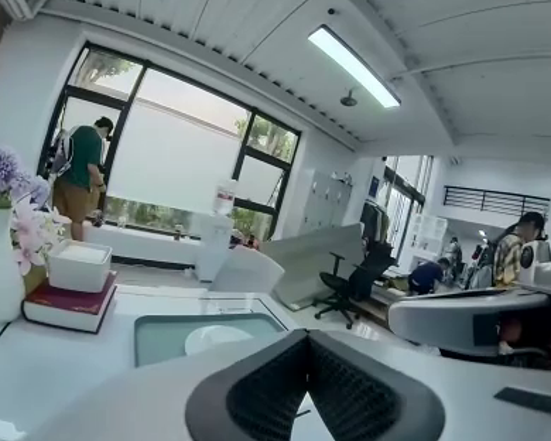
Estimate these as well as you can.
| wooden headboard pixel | no wooden headboard visible |
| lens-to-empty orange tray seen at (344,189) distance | no empty orange tray in this image |
